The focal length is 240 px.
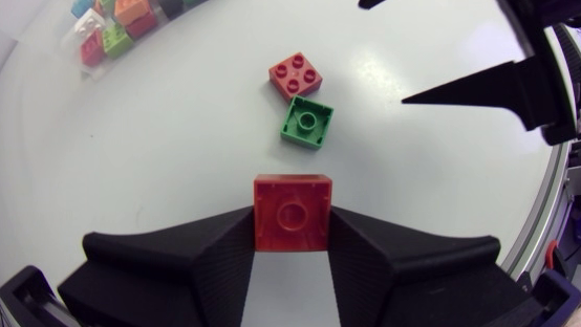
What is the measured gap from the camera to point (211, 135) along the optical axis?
0.622 ft

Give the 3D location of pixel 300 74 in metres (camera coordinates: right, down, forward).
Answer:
(0.008, -0.070, 0.179)

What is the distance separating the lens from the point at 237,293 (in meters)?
0.077

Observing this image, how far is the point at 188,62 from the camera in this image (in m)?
0.196

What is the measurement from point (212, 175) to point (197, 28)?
150 mm

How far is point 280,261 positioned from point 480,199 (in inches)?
8.39

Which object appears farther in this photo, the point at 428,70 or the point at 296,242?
the point at 428,70

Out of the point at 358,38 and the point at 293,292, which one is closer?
the point at 293,292

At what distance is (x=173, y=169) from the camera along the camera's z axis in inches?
7.31

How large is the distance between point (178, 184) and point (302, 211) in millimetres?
133

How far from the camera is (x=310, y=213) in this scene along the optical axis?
9.6 cm

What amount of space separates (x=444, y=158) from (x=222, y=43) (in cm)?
24.0

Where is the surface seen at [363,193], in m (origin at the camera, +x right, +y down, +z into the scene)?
(0.060, 0.025, 0.189)

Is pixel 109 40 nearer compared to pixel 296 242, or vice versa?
pixel 296 242

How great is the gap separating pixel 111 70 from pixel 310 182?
254 mm

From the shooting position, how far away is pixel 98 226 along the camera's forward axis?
0.579ft

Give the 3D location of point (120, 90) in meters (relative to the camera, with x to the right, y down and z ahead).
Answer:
(-0.177, -0.072, 0.191)

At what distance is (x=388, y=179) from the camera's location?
190 millimetres

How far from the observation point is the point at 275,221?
0.095 metres

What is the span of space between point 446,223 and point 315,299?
0.459 ft

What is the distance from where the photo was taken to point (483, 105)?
0.263 ft
